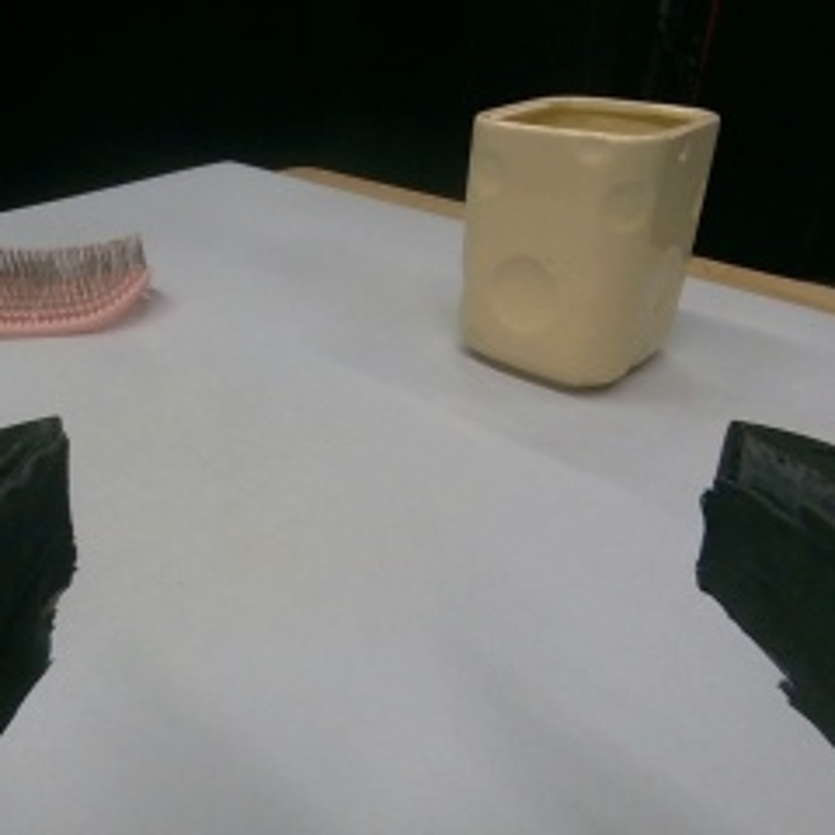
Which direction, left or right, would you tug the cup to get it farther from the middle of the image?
Right

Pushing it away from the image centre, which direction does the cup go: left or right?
Right

